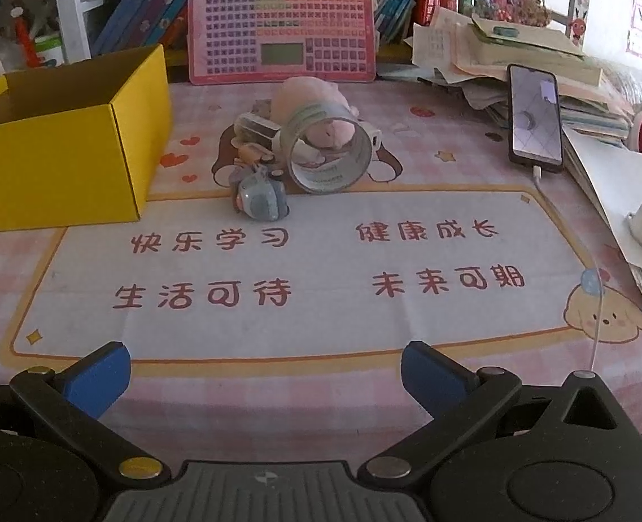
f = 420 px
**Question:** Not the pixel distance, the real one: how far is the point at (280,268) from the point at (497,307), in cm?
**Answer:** 17.4 cm

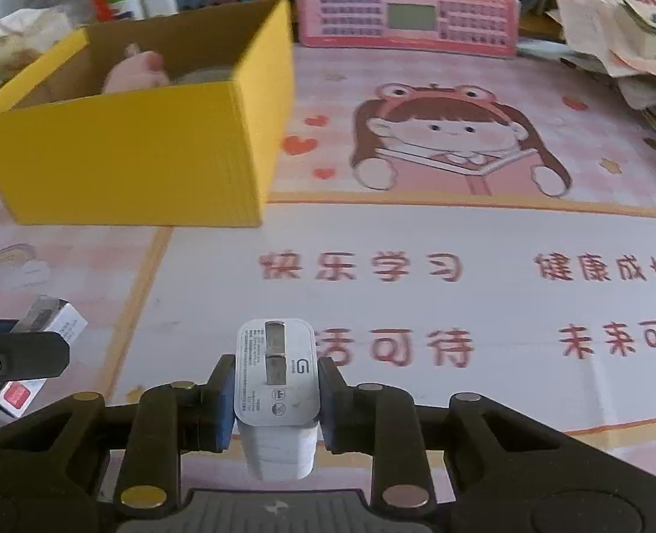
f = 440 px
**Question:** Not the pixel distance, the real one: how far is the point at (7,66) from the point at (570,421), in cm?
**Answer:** 73.1 cm

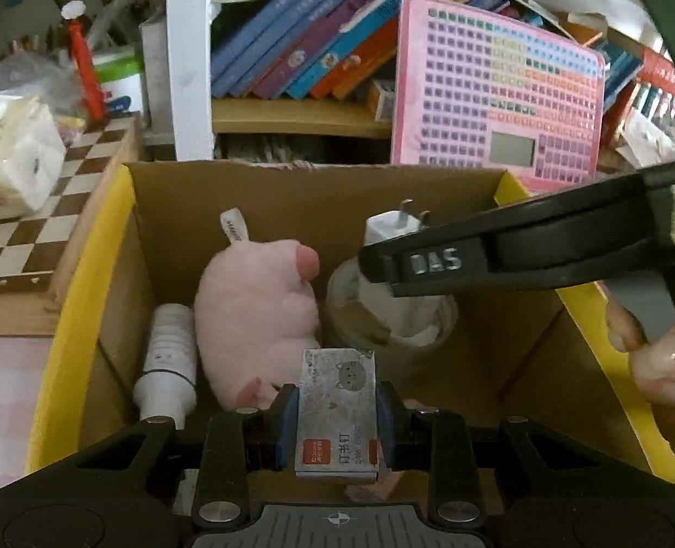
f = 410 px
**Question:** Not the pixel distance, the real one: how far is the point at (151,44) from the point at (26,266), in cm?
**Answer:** 29.8 cm

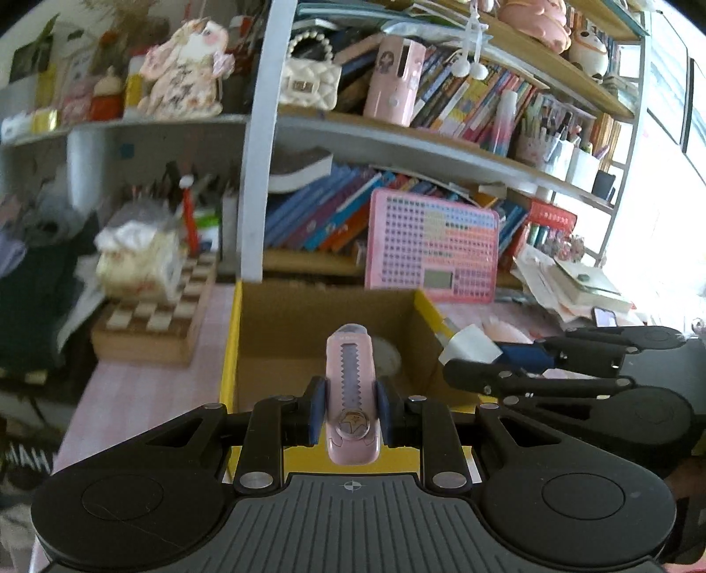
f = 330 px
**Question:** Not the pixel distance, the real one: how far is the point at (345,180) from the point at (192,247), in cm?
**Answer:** 32.1 cm

